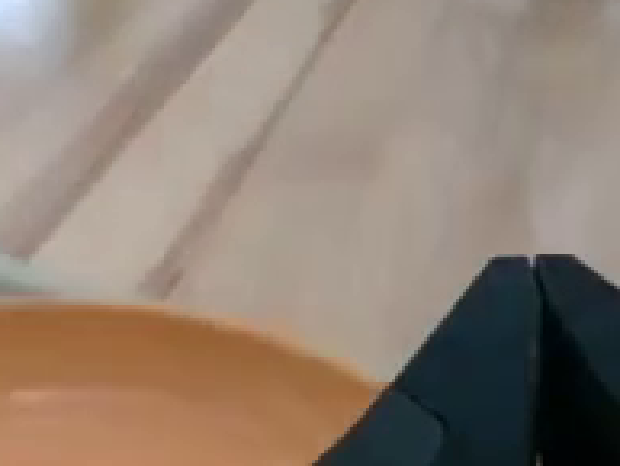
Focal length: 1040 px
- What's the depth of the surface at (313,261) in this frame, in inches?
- The distance from the camera to the surface at (313,261) is 14.5 inches.
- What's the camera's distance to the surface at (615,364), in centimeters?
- The surface at (615,364) is at a depth of 7.8 centimeters.
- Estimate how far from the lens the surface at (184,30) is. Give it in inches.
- Relative to the camera, the surface at (184,30) sits at a depth of 19.8 inches.
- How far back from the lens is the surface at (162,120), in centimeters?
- The depth of the surface at (162,120) is 43.3 centimeters.
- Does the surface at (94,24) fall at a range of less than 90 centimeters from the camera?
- yes
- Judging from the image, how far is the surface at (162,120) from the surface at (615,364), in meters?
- Measured in 3D, the distance from the surface at (162,120) to the surface at (615,364) is 0.368 meters.
